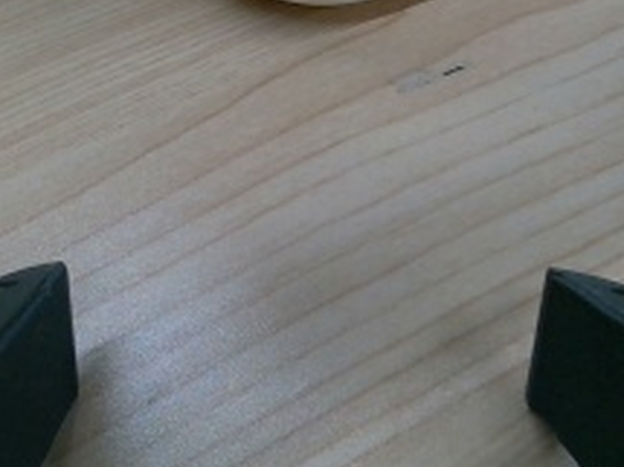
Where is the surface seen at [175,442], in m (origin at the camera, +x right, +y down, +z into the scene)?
(-0.022, 0.033, 0.096)

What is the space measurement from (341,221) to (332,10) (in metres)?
0.059

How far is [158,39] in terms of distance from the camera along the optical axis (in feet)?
0.468

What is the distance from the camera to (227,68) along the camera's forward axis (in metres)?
0.140

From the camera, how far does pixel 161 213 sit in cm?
11.8

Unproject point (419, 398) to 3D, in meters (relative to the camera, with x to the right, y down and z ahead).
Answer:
(0.017, 0.027, 0.104)

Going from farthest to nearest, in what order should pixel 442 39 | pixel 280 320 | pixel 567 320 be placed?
pixel 442 39, pixel 280 320, pixel 567 320

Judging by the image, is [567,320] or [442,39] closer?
[567,320]

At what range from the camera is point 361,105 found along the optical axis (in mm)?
137

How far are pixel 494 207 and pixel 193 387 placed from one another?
6.7cm

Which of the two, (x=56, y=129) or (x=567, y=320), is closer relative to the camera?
(x=567, y=320)

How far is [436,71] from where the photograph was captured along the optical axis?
145mm

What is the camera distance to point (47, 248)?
0.112 meters

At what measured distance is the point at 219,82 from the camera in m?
0.137

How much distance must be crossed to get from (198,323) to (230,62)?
6.3 cm

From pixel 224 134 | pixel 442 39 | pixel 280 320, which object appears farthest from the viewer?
pixel 442 39

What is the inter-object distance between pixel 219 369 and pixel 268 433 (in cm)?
1.3

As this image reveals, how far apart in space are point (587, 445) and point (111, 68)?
115mm

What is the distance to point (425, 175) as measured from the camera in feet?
0.424

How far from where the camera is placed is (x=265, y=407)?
10.1 centimetres

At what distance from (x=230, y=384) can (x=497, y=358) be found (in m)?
0.045

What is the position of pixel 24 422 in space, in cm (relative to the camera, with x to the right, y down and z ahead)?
(-3.4, 2.2, 7.0)

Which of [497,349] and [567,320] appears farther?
[497,349]
